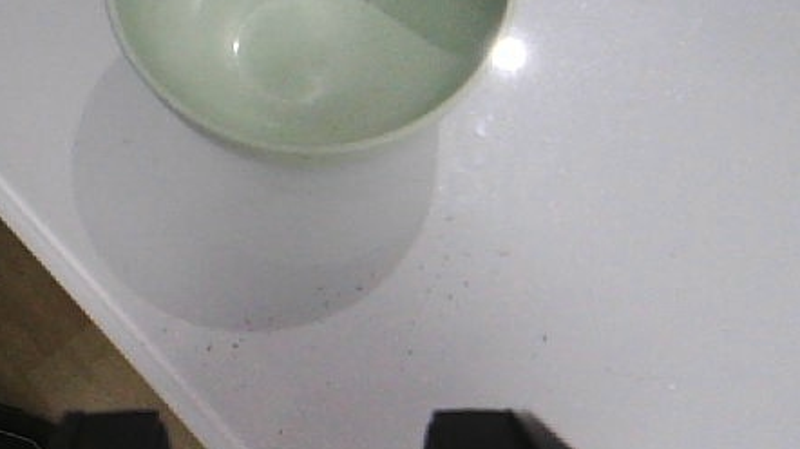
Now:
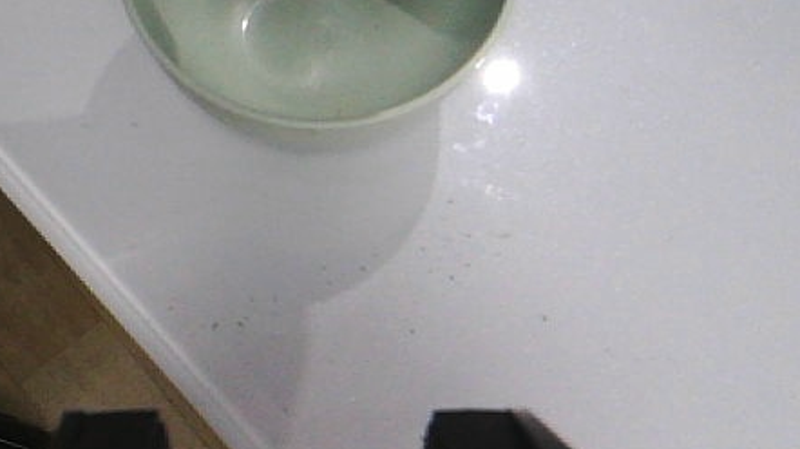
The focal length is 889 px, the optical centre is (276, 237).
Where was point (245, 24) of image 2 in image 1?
[237, 41]
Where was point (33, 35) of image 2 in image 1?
[24, 49]
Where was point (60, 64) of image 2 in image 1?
[51, 79]
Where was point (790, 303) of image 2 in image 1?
[793, 320]
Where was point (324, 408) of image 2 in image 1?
[320, 431]
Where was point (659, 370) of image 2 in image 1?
[660, 390]
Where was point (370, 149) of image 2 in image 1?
[366, 165]
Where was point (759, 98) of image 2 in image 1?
[763, 109]
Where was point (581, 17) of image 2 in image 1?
[582, 25]
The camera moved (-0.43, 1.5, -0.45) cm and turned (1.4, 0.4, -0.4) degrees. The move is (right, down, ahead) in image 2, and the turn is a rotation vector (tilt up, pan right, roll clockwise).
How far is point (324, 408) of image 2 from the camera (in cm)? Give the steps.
Same point in image 1: (320, 431)
Lens distortion: small
With the camera's turn undone = (320, 431) rotated by (-1.4, -0.4, 0.4) degrees = (313, 454)
Shift in y = 454 - 408 = 46 px
Pixels from centre = 454 - 237 = 217 px
Depth = (focal length * move down - pixels from centre * move ahead) / shift = (889 * 1.5 - 217 * (-0.45)) / 46 = (1333.5 - (-97.65)) / 46 = 1431.15 / 46 = 31.1 cm
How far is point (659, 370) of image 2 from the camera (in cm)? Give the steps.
Same point in image 1: (660, 390)
Lens distortion: small
With the camera's turn undone = (660, 390) rotated by (-1.4, -0.4, 0.4) degrees = (653, 415)
Shift in y = 415 - 370 = 45 px
Pixels from centre = 415 - 237 = 178 px
Depth = (focal length * move down - pixels from centre * move ahead) / shift = (889 * 1.5 - 178 * (-0.45)) / 45 = (1333.5 - (-80.1)) / 45 = 1413.6 / 45 = 31.4 cm
